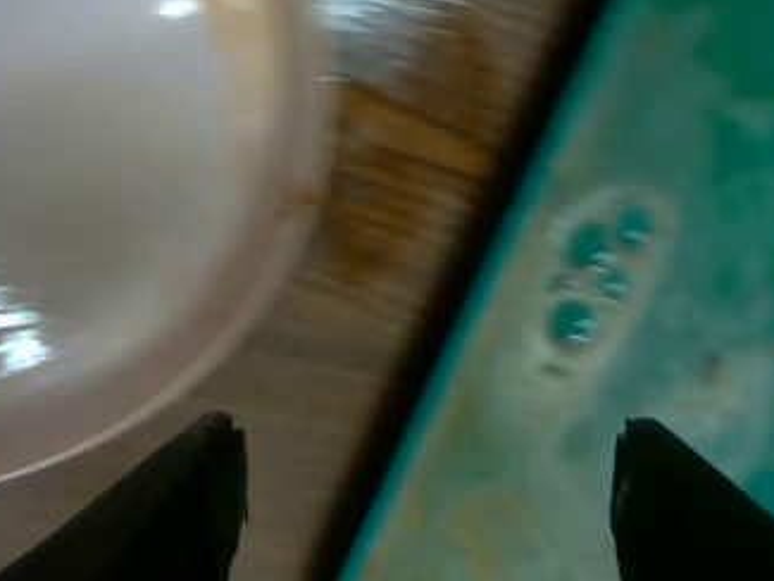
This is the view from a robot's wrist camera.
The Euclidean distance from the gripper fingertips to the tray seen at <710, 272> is 19.1 cm.
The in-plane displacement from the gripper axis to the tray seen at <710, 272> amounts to 9.6 cm right and 7.1 cm down.
